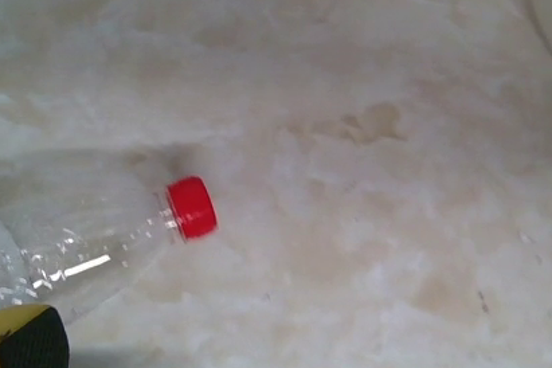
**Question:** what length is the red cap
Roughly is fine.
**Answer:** 3 centimetres

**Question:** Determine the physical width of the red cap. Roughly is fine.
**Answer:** 2 centimetres

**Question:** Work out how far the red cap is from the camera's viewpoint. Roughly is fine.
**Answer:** 26 centimetres

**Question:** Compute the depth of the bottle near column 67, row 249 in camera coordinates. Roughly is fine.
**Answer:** 26 centimetres

